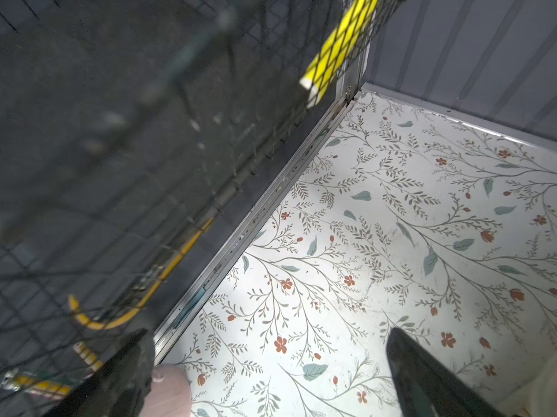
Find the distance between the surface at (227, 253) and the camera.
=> about 409mm
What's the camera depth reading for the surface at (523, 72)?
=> about 375mm
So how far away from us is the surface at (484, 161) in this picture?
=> about 393mm
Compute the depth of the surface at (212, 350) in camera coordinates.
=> about 327mm
